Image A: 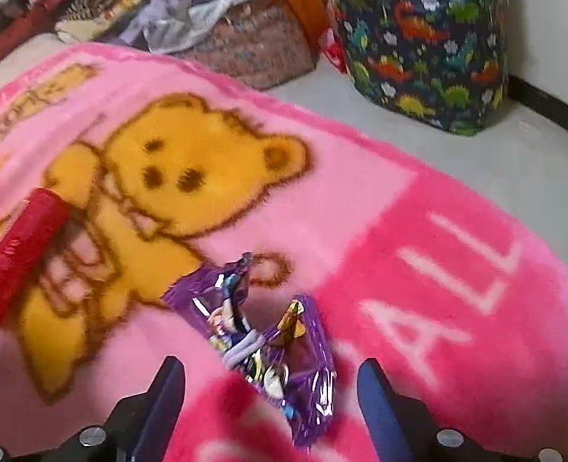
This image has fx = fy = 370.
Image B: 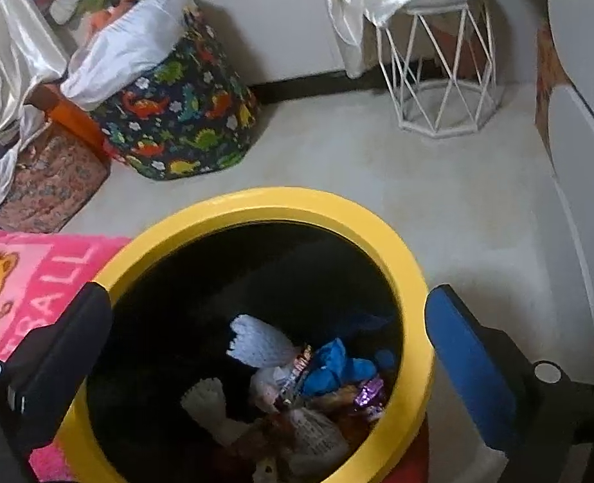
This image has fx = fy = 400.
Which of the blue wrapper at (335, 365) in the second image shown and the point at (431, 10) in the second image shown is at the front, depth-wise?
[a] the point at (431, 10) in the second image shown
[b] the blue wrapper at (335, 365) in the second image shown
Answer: [b]
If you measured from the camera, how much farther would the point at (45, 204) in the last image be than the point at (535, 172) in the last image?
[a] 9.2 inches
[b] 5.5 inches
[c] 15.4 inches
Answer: [c]
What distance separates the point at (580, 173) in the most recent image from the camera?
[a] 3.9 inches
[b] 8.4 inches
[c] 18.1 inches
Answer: [c]
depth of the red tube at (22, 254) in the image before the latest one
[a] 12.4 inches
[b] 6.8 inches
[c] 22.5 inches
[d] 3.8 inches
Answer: [b]
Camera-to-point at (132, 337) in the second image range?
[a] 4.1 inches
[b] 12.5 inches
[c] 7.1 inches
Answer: [b]
